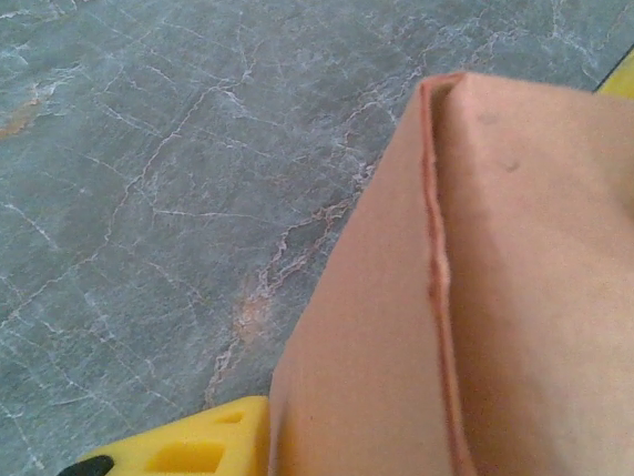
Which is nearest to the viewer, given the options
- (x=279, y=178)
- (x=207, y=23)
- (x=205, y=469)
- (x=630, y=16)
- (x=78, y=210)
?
(x=205, y=469)

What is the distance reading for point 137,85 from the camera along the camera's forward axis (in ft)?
0.504

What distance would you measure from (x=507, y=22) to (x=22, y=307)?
0.237 meters

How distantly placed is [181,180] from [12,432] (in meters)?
0.083

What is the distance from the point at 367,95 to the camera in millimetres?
176

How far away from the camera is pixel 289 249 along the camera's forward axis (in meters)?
0.140

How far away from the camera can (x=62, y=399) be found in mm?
107

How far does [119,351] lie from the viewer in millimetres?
115

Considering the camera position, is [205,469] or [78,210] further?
[78,210]

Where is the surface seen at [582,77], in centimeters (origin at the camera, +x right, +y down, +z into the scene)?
(12.6, -7.6, 21.2)

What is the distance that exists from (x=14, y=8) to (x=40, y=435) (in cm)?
15.0

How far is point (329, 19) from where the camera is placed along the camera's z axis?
0.626 ft

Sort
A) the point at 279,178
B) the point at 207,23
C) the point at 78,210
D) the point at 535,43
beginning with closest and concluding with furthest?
the point at 78,210 → the point at 279,178 → the point at 207,23 → the point at 535,43

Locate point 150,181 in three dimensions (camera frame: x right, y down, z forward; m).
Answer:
(-0.054, -0.018, 0.139)

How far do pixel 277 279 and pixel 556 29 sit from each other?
0.199 metres

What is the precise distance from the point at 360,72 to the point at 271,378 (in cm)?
12.7

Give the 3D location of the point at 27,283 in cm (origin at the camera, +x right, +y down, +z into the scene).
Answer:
(-8.1, 1.3, 11.7)

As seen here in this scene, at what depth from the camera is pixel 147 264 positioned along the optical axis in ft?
0.417

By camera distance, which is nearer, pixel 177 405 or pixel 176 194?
pixel 177 405

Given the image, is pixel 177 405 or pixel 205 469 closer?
pixel 205 469

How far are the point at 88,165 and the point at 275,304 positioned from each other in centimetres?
7.5

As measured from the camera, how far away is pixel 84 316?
0.117 m

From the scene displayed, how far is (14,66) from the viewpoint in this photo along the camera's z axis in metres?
0.146
